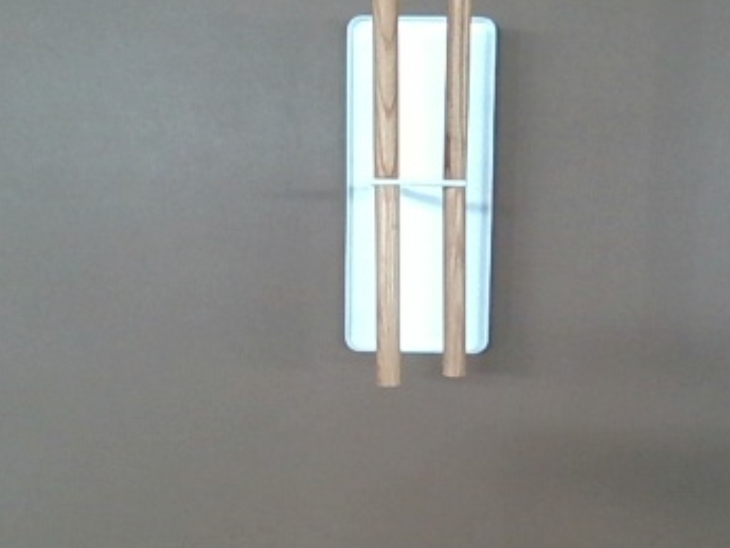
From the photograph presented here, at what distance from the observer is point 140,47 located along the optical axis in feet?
2.026

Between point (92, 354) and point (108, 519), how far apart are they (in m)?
0.130

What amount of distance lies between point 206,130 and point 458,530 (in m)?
0.355

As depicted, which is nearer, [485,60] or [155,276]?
[485,60]

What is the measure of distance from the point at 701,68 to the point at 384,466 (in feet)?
1.233

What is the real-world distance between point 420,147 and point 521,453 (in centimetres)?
24.2

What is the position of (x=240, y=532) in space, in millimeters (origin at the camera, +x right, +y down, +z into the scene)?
(-96, 201, 637)

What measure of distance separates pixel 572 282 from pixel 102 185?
1.162 feet

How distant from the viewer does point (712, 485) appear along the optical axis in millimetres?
599

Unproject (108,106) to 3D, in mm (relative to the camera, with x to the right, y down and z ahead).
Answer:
(-184, -121, 623)

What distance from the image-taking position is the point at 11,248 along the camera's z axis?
637 mm

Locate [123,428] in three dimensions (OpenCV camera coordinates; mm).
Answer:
(-183, 119, 640)

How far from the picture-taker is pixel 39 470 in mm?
648

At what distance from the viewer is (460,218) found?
0.507 m

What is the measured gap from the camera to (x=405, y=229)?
1.868 ft

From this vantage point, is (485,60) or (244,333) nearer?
(485,60)

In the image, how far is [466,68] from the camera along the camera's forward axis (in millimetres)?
500

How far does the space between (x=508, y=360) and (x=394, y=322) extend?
0.147m

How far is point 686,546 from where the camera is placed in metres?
0.604

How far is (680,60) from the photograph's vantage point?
581 mm
